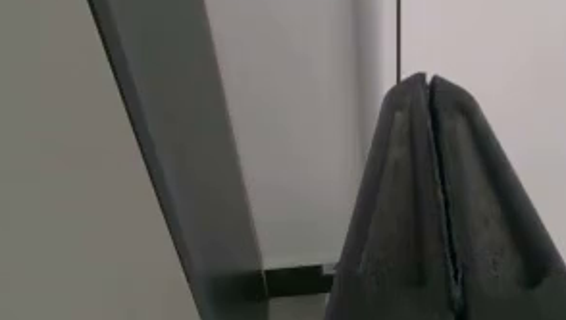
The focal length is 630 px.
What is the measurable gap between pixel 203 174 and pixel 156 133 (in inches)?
5.29

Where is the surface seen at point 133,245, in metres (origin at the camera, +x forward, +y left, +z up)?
(0.509, 0.111, -0.065)

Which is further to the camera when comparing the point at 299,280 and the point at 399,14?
the point at 299,280

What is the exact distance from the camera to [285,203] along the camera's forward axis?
0.82 m

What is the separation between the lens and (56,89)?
1.337 ft

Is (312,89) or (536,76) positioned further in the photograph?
(312,89)

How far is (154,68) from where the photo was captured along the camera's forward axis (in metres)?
0.45

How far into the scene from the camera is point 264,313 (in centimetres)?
89.9

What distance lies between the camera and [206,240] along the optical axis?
0.58 meters

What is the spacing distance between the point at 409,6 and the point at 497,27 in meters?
0.06

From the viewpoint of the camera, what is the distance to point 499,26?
365mm

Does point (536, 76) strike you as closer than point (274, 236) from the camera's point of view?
Yes

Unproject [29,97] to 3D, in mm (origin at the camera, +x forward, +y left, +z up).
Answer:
(411, 153, 39)

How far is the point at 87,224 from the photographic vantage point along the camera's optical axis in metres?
0.49

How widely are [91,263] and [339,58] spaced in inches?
12.18

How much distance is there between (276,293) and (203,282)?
1.314 feet

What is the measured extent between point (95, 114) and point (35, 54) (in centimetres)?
5.2

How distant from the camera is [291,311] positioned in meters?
0.93

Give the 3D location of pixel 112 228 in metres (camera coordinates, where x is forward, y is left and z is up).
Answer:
(0.495, 0.124, -0.050)

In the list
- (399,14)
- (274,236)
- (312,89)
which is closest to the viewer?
(399,14)

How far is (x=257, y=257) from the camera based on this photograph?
0.85 m

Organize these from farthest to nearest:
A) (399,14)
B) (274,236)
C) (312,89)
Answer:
(274,236)
(312,89)
(399,14)
